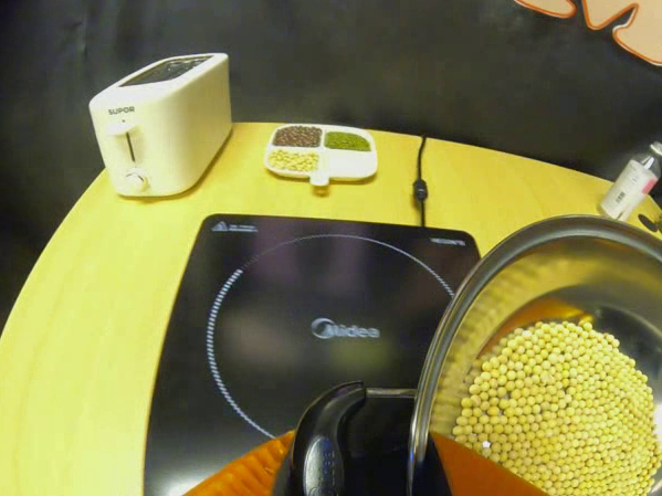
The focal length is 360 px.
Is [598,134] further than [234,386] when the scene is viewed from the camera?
Yes

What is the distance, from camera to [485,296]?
0.154 meters

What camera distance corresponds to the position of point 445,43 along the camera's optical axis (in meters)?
0.431

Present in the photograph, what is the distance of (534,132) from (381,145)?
0.289 m

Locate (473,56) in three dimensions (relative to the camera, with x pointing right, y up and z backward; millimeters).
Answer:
(206, 346, -442)

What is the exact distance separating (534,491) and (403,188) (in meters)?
0.423

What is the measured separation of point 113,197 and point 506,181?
1.882ft

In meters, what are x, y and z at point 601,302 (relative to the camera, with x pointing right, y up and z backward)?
(0.173, -0.034, -0.176)

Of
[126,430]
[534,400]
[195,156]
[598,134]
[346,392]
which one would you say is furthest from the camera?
[598,134]

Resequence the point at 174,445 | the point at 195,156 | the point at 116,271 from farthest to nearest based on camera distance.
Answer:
the point at 195,156 > the point at 116,271 > the point at 174,445

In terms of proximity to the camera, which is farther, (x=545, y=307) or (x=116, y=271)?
(x=116, y=271)

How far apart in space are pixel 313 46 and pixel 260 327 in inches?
18.72

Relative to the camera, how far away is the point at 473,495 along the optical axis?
69 mm

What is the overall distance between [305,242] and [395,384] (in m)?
0.156

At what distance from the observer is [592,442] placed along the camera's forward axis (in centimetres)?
13.2

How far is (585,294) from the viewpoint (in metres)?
0.177

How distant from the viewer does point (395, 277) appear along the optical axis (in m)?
0.283

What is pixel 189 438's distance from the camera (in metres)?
0.183

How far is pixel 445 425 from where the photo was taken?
14.2 centimetres

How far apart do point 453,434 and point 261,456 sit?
0.322 feet

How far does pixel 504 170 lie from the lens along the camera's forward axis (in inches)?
20.76

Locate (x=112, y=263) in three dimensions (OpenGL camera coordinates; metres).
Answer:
(-0.234, -0.011, -0.325)

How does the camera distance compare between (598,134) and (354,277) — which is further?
(598,134)
